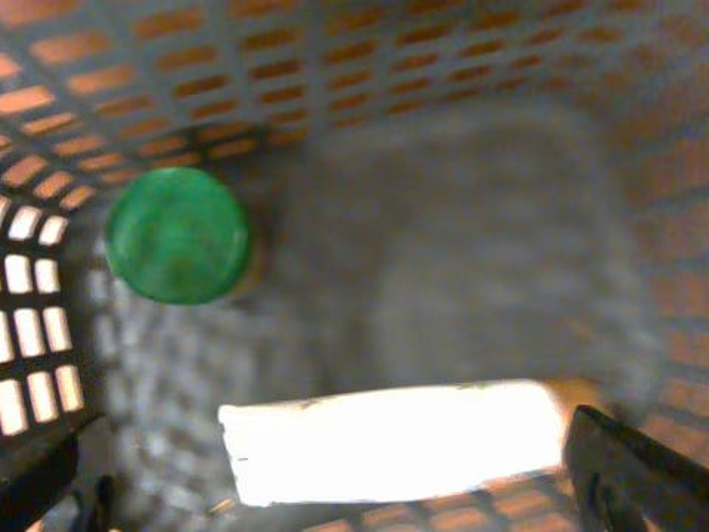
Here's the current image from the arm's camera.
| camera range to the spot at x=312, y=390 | 0.303 m |
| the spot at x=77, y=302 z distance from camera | 0.301 m |
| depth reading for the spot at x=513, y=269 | 0.314 m |
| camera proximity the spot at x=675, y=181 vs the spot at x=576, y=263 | the spot at x=675, y=181 |
